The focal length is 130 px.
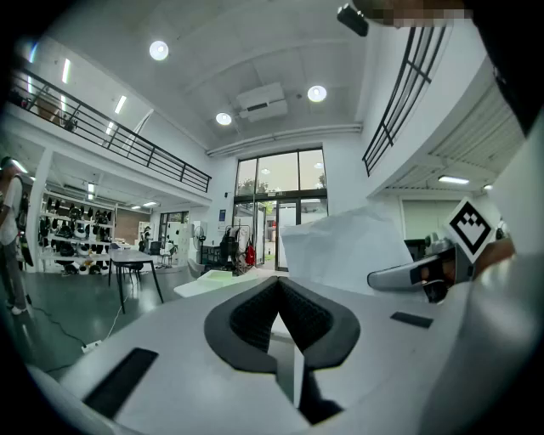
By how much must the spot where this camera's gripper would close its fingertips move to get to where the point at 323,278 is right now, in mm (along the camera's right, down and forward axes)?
(72, 52, 85)

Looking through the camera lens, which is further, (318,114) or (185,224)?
(185,224)

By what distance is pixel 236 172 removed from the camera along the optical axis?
5.088 m

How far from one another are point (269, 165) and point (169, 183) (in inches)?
139.69

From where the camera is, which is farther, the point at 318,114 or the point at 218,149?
the point at 218,149

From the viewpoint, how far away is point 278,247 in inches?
162.70

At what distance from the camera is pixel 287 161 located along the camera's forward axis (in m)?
4.619

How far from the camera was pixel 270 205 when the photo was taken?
448.2cm

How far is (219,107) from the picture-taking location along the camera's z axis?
364.9 cm

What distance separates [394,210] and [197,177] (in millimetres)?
6969

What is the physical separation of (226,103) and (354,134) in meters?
4.657

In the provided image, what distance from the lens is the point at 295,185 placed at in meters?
4.327

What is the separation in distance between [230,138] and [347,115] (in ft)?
15.736

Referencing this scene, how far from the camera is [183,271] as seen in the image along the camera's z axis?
3.444 meters

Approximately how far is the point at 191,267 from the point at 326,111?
19.392ft

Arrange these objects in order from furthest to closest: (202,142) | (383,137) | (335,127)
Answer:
(202,142), (335,127), (383,137)

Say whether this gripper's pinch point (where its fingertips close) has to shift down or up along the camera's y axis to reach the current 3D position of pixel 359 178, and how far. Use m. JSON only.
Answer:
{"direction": "up", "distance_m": 1.184}

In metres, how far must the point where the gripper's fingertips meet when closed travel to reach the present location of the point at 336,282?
0.127

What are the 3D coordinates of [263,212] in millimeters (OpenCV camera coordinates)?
(-442, -93, 4517)

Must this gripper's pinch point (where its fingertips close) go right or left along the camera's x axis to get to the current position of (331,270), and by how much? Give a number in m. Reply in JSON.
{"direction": "right", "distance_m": 0.084}

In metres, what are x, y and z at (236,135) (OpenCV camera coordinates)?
(-1.668, -3.442, 4.873)

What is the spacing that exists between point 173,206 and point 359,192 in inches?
320.51

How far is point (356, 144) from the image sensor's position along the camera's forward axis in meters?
3.624

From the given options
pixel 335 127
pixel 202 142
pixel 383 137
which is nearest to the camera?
pixel 383 137

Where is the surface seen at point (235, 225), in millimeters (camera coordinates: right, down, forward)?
(-1458, 373, 4588)

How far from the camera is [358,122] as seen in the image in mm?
3260

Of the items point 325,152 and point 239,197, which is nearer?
point 325,152
